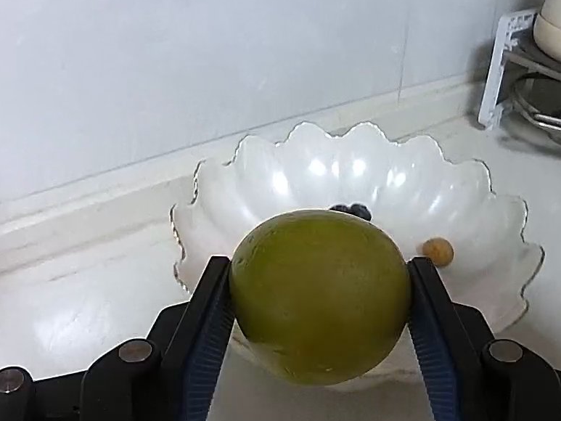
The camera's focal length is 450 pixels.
Should a centred tool travel towards or away from the left side of the frame to grab the white scalloped bowl at x=419, y=195?
Away from.
Would the part of the white scalloped bowl at x=419, y=195 survive a crop that discards the left half of the image?
Yes.
